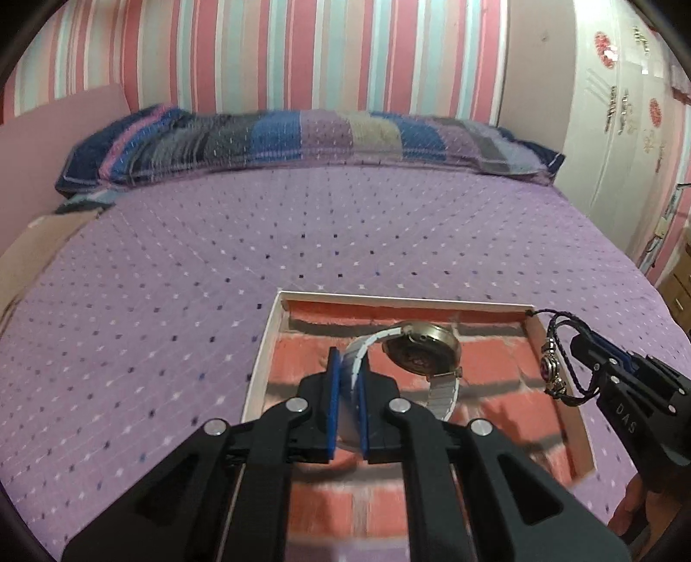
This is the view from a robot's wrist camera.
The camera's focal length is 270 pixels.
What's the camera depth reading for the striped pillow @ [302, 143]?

738 mm

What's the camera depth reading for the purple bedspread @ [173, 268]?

366 mm

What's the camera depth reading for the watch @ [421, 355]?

126 mm

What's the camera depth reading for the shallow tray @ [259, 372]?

220 mm

